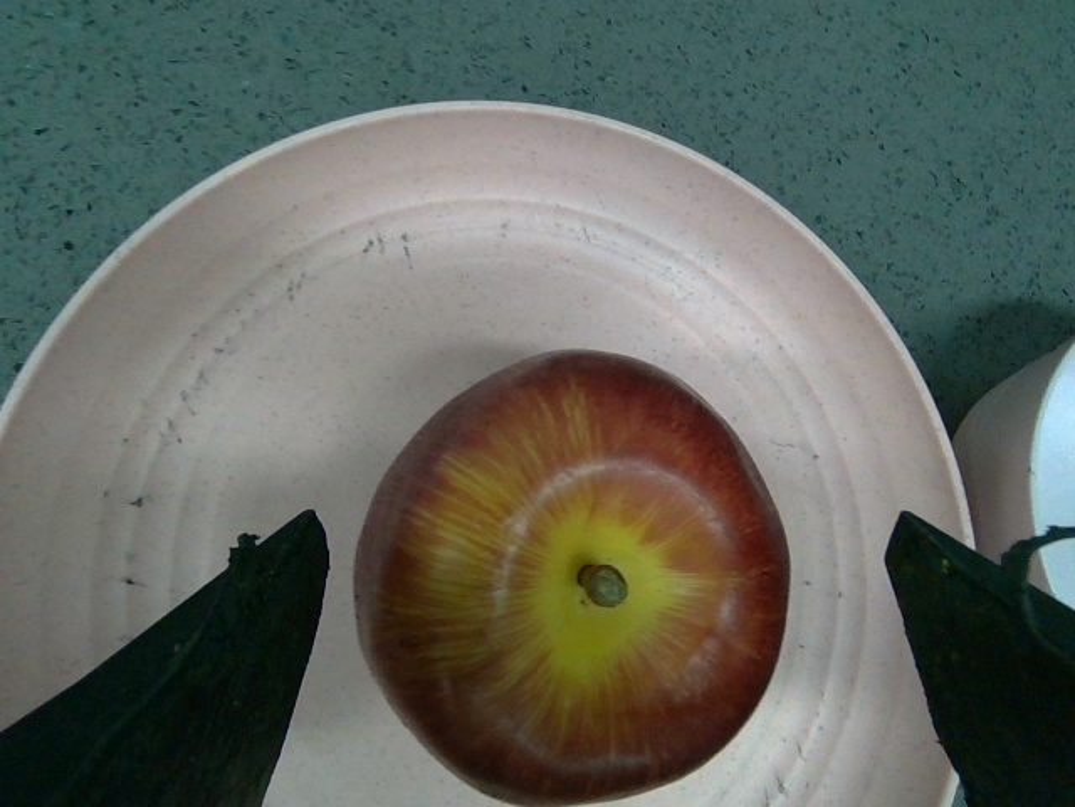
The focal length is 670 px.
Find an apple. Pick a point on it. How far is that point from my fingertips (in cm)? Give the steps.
Where the fingertips would meet: at (604, 535), depth ≈ 10.2 cm
Apple: at (573, 664), depth ≈ 10.0 cm
Forward = object depth - fingertip depth = 10.0 - 10.2 = -0.2 cm
Right of the fingertips ≈ -0.5 cm
Down from the fingertips ≈ 1.9 cm
Straight-line distance = √(forward² + right² + down²) = √((-0.2)² + (-0.5)² + 1.9²) = 2.0 cm
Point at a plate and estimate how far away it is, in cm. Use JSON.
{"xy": [504, 251], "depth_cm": 17.9}
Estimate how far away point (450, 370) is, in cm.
17.4
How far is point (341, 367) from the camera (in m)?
0.169
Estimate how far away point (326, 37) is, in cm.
20.0
